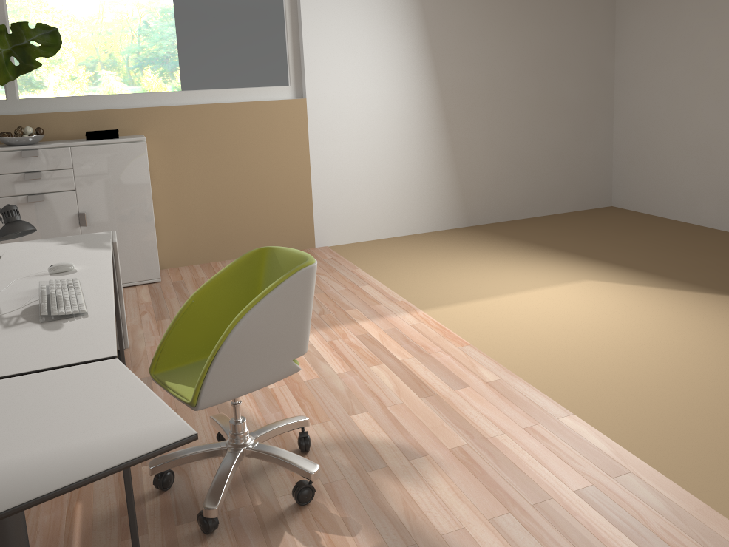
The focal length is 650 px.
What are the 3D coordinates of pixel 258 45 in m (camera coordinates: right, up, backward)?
(-0.88, 1.88, -5.22)

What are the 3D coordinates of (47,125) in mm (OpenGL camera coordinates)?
(-2337, 1090, -4716)

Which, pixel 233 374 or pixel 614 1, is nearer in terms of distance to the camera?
pixel 233 374

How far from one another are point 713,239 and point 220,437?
450cm

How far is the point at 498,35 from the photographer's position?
5.88 m

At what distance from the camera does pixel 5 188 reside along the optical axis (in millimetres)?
4402

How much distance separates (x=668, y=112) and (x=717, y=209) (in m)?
1.01

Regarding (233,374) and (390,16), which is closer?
(233,374)

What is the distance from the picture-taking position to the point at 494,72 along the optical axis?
5957 millimetres

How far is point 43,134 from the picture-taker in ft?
14.7

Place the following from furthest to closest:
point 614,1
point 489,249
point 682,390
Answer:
point 614,1 → point 489,249 → point 682,390

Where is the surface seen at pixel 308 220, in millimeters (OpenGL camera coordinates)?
(-487, 462, -5659)

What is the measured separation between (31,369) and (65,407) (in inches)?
11.9

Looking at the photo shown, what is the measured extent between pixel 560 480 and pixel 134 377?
1.52 meters

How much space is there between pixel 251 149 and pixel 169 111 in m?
0.72

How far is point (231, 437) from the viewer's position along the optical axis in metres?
2.42

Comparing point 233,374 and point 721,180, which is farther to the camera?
point 721,180

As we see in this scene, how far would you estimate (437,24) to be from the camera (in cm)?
563

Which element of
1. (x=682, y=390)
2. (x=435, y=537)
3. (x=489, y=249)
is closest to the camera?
(x=435, y=537)

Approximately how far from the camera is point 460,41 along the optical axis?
5.75 meters

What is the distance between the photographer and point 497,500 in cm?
231

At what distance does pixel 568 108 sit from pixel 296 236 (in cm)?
304

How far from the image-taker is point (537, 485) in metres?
2.38
